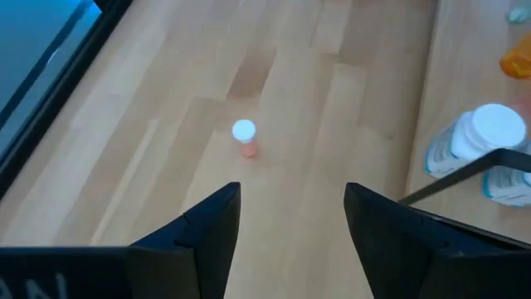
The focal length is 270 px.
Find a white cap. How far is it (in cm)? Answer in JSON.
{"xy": [244, 128], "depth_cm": 30.2}
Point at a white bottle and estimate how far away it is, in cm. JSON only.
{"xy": [487, 129], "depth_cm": 21.5}
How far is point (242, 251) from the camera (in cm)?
31.3
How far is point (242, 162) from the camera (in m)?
0.35
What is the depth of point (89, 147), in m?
0.38
